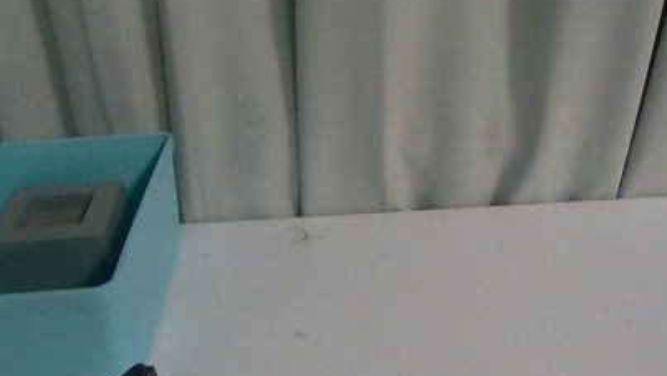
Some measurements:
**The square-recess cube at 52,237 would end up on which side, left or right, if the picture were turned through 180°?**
Right

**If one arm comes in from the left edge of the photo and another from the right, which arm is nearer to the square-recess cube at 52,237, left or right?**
Left

